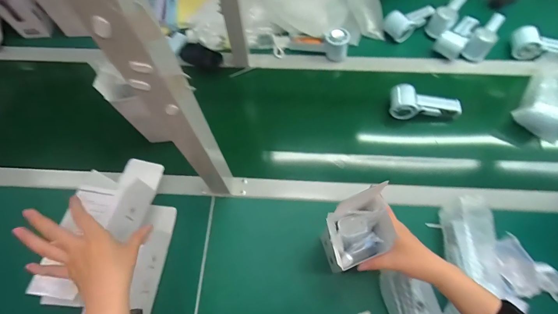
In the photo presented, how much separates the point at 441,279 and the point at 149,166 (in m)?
0.520

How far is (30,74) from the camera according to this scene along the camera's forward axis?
131.8 cm

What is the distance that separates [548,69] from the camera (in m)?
0.643

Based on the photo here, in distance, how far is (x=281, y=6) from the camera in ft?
2.318

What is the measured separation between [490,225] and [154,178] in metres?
0.616

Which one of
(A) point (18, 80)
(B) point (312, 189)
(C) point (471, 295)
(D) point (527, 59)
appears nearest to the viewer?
(C) point (471, 295)

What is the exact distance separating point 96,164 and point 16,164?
333 mm

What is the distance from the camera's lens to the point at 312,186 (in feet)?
2.007

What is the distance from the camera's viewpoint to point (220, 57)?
28.14 inches

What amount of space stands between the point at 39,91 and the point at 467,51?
5.736 feet

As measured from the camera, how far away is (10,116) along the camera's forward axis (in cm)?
133.0

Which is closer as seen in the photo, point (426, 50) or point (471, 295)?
point (471, 295)

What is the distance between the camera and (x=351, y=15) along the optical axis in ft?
2.509

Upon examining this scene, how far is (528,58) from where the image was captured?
2.285ft

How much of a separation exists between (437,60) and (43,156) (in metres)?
1.803

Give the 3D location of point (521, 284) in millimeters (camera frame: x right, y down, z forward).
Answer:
(426, 224, 494)

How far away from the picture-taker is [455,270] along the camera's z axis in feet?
1.259

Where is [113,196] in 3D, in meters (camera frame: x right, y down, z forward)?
(-0.271, 0.064, 0.463)

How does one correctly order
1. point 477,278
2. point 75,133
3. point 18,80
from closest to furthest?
point 477,278 → point 18,80 → point 75,133

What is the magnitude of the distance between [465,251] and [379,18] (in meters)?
0.596

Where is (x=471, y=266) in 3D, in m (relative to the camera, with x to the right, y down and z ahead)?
(0.321, 0.183, 0.470)

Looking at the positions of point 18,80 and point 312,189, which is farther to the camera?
point 18,80

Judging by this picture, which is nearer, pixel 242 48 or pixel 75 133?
pixel 242 48
